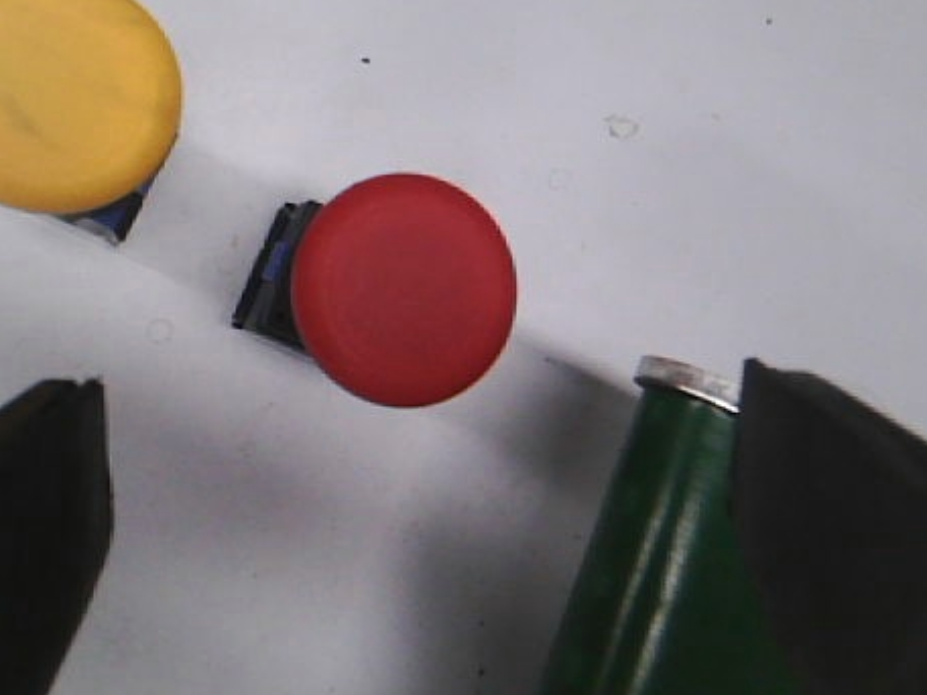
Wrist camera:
For the tool tip to get to the yellow button at x=49, y=88, move it 56 millimeters to the left, 36 millimeters up and 54 millimeters forward.
For the tool tip to get to the red button at x=403, y=271, move it 2 millimeters to the left, 6 millimeters up and 53 millimeters forward.
